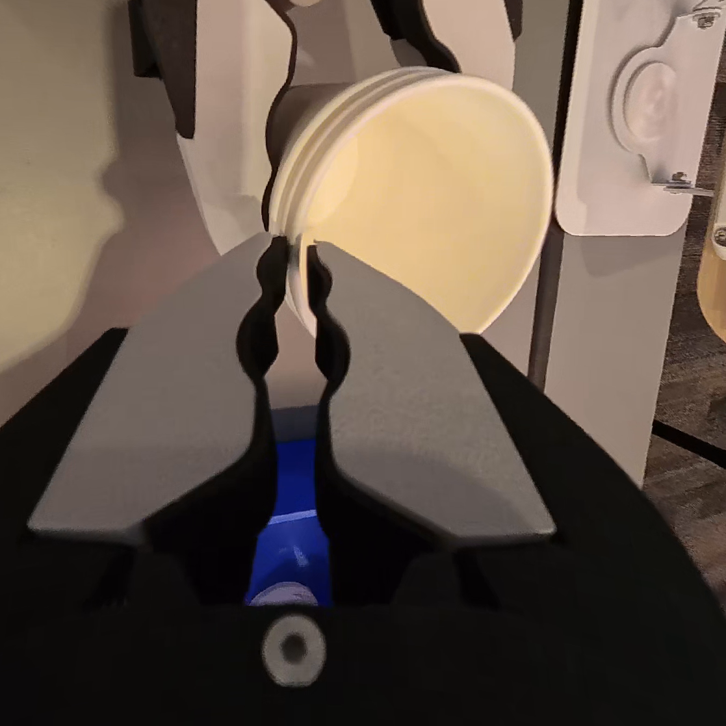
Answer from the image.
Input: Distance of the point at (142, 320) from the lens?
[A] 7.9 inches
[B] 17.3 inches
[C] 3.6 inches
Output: [C]
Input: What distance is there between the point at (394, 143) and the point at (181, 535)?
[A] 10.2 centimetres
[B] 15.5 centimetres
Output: [B]
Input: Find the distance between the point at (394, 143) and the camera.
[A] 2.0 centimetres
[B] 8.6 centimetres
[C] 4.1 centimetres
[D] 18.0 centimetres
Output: [D]
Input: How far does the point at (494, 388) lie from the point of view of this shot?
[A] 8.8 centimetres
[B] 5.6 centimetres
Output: [A]
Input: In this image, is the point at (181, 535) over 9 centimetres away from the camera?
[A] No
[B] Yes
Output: [A]
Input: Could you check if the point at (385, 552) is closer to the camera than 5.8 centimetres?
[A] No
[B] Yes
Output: [A]
